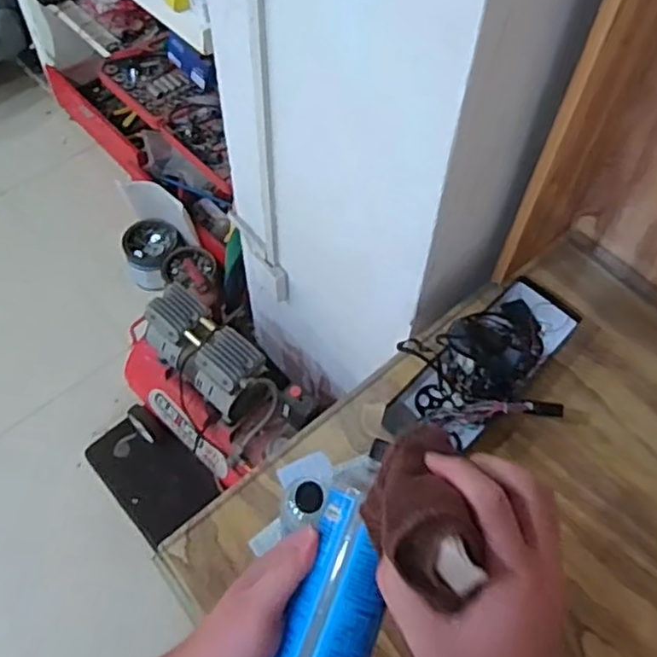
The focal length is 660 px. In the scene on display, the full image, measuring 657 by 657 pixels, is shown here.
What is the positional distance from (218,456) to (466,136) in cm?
96.4

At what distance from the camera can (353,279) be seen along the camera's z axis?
118.2cm

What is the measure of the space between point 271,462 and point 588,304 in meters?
0.65

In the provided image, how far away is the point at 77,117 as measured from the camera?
229.8cm

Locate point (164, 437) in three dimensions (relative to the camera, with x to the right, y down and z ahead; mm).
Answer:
(-414, 261, 1698)

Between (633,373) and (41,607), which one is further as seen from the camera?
(41,607)

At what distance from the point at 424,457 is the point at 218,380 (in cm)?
94.5

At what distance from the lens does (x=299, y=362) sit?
1645mm

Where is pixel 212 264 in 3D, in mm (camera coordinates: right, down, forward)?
(-345, -198, 1918)

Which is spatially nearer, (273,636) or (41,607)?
(273,636)

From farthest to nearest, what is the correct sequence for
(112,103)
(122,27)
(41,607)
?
1. (112,103)
2. (122,27)
3. (41,607)

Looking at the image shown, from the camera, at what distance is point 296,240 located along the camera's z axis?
126.2cm

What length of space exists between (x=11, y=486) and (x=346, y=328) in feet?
3.28

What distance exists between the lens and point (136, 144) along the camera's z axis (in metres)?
2.16

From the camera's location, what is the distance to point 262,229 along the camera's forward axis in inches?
52.00

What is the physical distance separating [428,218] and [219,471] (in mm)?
832

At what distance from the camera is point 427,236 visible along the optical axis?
36.42 inches

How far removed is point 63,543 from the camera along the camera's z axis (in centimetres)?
172.6

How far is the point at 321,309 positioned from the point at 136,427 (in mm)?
718

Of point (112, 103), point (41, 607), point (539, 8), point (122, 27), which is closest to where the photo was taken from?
point (539, 8)

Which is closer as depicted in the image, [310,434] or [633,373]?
[310,434]

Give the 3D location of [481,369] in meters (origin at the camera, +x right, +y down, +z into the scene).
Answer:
(0.233, 0.056, 1.030)

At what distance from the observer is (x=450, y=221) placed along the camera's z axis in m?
0.93
